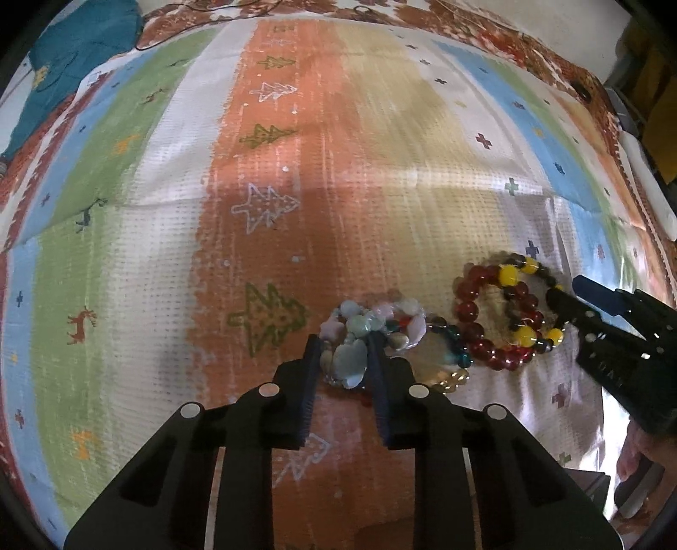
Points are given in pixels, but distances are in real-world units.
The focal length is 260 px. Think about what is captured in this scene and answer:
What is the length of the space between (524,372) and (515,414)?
0.029 m

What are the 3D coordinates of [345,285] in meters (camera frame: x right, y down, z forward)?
(0.001, 0.003, 0.140)

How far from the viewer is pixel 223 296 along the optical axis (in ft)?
0.417

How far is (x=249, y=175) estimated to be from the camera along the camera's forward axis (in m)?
0.153

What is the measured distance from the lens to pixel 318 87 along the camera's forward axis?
0.635 feet

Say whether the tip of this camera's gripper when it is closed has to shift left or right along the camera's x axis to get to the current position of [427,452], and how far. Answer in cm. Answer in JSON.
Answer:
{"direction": "right", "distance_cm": 2.1}

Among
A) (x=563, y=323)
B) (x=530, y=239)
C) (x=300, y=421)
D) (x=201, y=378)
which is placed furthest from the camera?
(x=530, y=239)

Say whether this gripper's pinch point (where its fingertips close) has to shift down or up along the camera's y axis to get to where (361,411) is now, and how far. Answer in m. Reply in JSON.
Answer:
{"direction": "down", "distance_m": 0.032}

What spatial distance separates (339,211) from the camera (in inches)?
6.03

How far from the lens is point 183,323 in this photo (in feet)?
0.384

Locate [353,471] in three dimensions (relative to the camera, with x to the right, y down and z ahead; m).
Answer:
(0.006, 0.098, 0.106)

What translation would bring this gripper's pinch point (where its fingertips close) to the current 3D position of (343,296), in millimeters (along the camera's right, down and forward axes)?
(1, -26, 8)

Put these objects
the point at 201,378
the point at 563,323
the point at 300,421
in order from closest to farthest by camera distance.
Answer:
the point at 300,421
the point at 201,378
the point at 563,323

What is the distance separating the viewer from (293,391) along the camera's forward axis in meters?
0.078

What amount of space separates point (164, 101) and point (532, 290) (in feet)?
1.209

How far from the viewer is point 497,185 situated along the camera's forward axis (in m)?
0.175

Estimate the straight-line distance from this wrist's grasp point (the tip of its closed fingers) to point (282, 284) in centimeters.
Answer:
4.5

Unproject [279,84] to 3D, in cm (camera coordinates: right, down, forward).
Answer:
(-6.0, -18.2, 18.9)

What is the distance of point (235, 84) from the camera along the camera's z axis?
18.4 cm

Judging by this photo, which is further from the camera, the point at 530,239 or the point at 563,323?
the point at 530,239

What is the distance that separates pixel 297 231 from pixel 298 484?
0.138 meters

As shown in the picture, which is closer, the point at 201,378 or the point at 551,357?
the point at 201,378

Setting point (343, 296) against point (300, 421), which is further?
point (343, 296)

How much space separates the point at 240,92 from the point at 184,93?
6.6cm

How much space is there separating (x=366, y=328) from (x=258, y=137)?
15.4cm

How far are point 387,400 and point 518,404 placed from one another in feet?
0.399

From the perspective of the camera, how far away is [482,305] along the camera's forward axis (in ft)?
0.475
